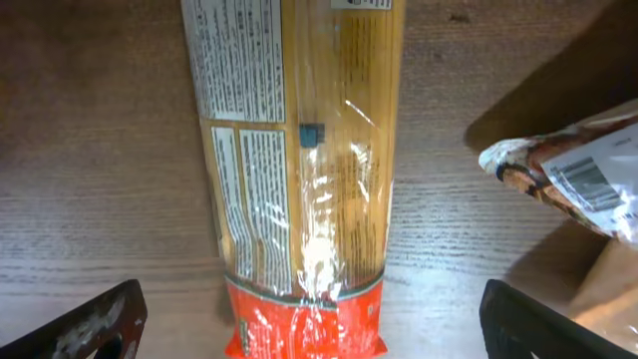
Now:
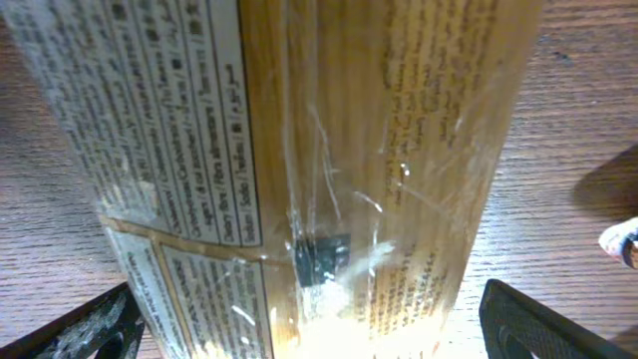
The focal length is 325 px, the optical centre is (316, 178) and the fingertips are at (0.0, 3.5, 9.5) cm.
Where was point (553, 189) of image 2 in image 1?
[452, 135]
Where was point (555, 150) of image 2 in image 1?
[447, 109]
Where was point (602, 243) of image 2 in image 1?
[481, 164]
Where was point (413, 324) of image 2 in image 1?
[364, 197]
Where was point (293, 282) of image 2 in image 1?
[298, 145]
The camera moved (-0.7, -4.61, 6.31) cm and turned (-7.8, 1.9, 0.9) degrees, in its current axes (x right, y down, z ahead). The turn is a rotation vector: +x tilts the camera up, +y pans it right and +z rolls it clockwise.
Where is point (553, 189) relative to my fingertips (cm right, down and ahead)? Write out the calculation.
Same point in image 1: (452, 135)
Lens distortion: small
With the camera's turn undone = (452, 135) rotated by (7.8, -1.9, -0.9) degrees = (442, 88)
Disparity in x = 442 - 553 = -111 px
Pixels from centre = 442 - 316 = 126 px
Depth = (focal length · move right - pixels from centre · move ahead) / disparity = (325 · (-0.7) - 126 · 6.31) / (-111) = (-227.5 - 795.06) / (-111) = -1022.56 / (-111) = 9.2 cm
Right of the camera = (x - centre x) · depth / focal length = (553 - 316) · 9.2 / 325 = 6.7 cm
Down from the camera = (y - centre y) · depth / focal length = (189 - 178) · 9.2 / 325 = 0.3 cm
From the fingertips = (right, down, depth) - fingertips = (6.7, 0.3, 9.2) - (0.0, 3.5, 9.5) = (6.7, -3.2, -0.3) cm
Between the fingers? no
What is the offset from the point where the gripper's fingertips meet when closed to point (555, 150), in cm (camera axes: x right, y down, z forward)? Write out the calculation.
Same point in image 1: (447, 109)
Lens distortion: small
With the camera's turn undone = (447, 109) rotated by (7.8, -1.9, -0.9) degrees = (438, 60)
Disparity in x = 438 - 555 = -117 px
Pixels from centre = 438 - 316 = 122 px
Depth = (focal length · move right - pixels from centre · move ahead) / disparity = (325 · (-0.7) - 122 · 6.31) / (-117) = (-227.5 - 769.82) / (-117) = -997.32 / (-117) = 8.5 cm
Right of the camera = (x - centre x) · depth / focal length = (555 - 316) · 8.5 / 325 = 6.3 cm
Down from the camera = (y - centre y) · depth / focal length = (150 - 178) · 8.5 / 325 = -0.7 cm
From the fingertips = (right, down, depth) - fingertips = (6.3, -0.7, 8.5) - (0.0, 3.5, 9.5) = (6.3, -4.2, -1.0) cm
Between the fingers? no
